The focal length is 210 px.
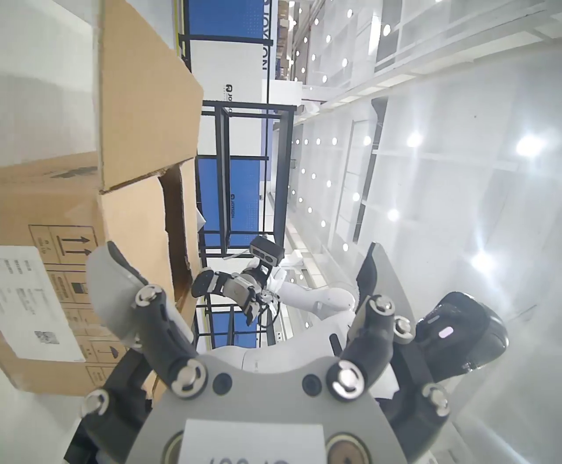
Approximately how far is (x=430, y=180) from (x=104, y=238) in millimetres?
4903

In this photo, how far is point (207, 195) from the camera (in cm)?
324.1

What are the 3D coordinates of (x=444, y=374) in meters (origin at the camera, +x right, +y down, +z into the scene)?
(0.464, 0.364, 0.514)

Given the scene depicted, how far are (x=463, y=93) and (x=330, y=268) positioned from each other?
4.568 meters

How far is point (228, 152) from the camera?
1.295 m

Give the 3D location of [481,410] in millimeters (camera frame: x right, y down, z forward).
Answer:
(3296, 2691, 2825)

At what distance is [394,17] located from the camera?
3653 millimetres

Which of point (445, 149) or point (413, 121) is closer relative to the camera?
point (445, 149)

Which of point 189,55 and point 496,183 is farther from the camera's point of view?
point 496,183

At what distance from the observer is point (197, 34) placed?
2.386m

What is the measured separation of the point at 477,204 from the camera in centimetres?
311.9

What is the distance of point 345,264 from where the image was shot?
18.934 ft

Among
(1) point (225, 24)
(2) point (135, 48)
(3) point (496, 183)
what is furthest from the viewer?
(3) point (496, 183)

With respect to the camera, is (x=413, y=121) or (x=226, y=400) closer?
(x=226, y=400)

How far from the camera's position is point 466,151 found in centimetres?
323.7

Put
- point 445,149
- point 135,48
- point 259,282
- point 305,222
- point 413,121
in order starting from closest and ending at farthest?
point 135,48 < point 259,282 < point 445,149 < point 413,121 < point 305,222

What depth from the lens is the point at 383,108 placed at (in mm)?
4635

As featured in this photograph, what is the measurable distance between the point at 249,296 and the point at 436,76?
17.605 feet

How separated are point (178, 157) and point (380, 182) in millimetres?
5383

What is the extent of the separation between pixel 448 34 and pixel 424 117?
1.305 metres

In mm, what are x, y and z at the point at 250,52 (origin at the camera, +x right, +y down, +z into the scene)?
(-232, -2311, 2554)

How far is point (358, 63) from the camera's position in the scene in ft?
14.526

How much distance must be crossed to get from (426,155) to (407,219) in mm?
1244
